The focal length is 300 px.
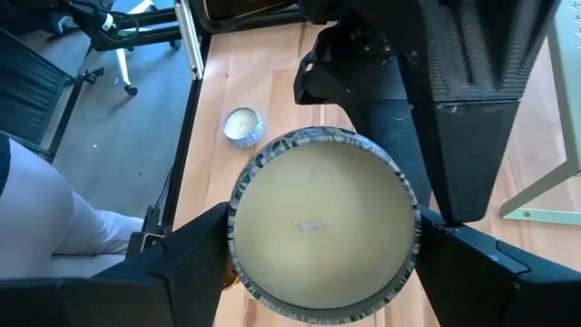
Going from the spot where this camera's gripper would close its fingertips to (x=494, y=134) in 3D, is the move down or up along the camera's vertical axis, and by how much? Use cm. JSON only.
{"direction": "up", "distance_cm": 2.6}

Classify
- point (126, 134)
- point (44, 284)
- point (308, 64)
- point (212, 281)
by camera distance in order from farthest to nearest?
point (126, 134)
point (308, 64)
point (212, 281)
point (44, 284)

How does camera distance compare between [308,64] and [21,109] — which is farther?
[21,109]

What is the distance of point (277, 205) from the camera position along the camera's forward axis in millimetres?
93

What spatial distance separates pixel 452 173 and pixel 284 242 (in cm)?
5.5

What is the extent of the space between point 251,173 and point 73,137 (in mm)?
2137

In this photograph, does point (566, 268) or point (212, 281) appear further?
point (212, 281)

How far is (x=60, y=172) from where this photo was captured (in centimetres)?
168.6

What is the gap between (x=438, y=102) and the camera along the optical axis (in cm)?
7.4

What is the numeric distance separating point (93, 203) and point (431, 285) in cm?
185.7

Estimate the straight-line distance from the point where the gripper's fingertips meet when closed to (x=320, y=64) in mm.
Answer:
72

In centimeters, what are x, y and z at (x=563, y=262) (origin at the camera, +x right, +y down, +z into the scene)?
(31.0, 11.5, 33.8)

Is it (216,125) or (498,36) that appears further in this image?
(216,125)

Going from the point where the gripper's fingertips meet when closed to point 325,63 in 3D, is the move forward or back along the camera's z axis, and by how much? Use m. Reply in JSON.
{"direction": "forward", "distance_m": 0.031}

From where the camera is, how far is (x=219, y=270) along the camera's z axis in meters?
0.09

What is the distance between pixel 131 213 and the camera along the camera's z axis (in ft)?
4.87

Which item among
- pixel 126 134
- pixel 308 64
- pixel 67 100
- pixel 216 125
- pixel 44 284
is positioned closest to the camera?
pixel 44 284

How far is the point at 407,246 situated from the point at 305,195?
0.04 m

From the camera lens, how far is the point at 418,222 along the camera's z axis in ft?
0.29

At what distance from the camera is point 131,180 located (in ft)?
5.10

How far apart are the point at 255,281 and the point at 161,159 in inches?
63.72

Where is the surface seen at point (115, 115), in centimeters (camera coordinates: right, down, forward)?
(-107.3, -28.6, 173.7)

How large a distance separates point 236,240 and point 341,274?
3.7 cm

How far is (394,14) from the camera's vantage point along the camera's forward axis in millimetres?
78

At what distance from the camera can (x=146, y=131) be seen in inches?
64.61

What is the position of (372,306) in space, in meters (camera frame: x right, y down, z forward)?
(0.024, 0.046, 0.094)

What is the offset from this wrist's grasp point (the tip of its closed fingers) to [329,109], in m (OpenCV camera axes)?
(0.042, -0.106, 0.364)
